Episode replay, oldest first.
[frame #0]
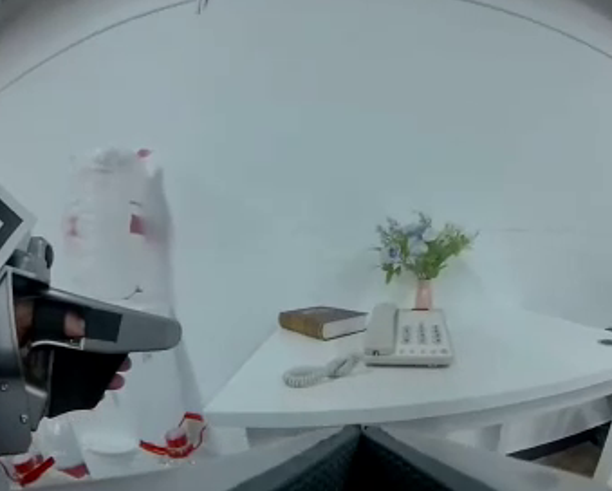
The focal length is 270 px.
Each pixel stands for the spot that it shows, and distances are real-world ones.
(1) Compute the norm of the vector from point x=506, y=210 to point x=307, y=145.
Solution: Approx. 0.755 m.
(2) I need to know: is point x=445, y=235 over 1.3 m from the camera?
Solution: No.
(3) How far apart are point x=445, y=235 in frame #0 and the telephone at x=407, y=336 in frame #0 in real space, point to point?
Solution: Approx. 0.367 m.
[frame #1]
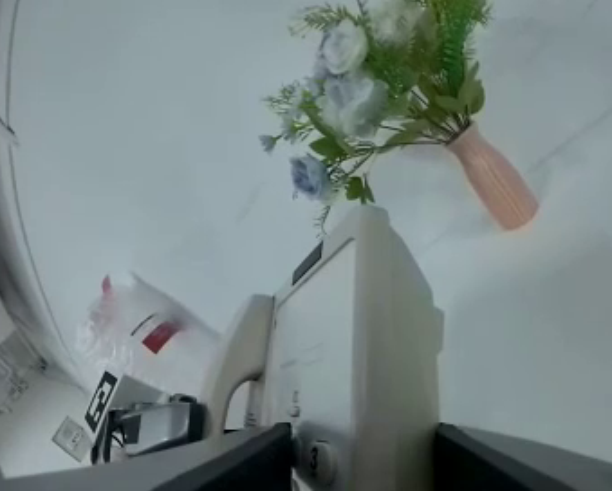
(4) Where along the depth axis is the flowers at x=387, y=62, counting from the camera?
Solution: Approx. 0.201 m.
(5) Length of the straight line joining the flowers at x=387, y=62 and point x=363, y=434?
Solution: Approx. 0.249 m.
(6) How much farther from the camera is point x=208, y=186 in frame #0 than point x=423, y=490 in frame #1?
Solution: 0.908 m.
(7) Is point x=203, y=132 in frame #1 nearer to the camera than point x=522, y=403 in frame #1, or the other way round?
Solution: Point x=522, y=403 in frame #1.
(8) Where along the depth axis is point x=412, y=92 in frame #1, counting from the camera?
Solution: Approx. 0.221 m.
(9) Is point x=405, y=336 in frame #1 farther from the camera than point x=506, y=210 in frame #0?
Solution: No.
